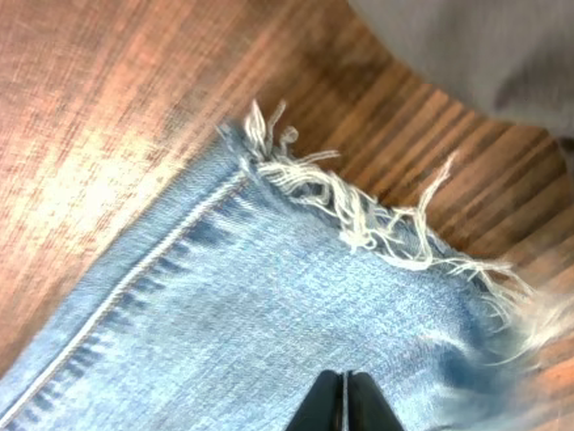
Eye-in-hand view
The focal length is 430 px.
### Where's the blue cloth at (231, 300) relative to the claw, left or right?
left

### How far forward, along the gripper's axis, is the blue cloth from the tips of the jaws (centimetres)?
3.8

